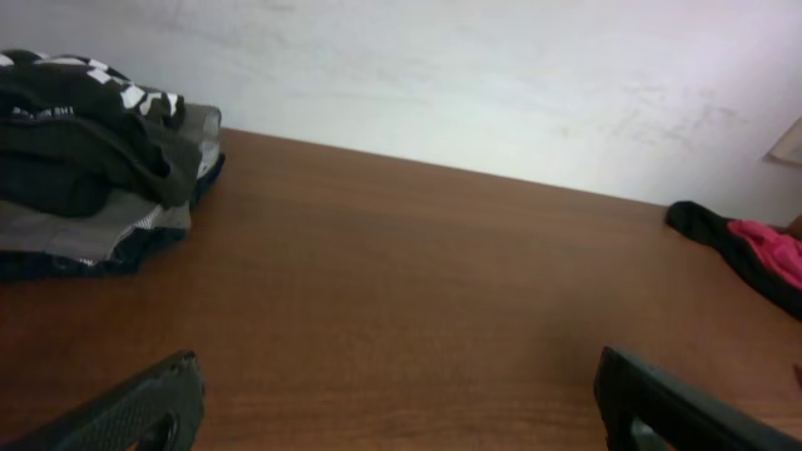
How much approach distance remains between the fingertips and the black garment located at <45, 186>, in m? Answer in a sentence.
Ignoring sideways offset, the black garment located at <45, 186> is ahead of the fingertips along the gripper's axis by 0.191 m.
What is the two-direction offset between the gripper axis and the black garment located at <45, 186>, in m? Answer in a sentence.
Aligning the claw with the black garment located at <45, 186> in the end effector's frame takes 0.246 m left and 0.025 m down.
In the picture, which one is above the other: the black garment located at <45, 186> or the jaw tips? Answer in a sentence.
In the picture, the black garment located at <45, 186> is above the jaw tips.
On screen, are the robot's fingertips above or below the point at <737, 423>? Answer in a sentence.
In the photo, the robot's fingertips are above the point at <737, 423>.
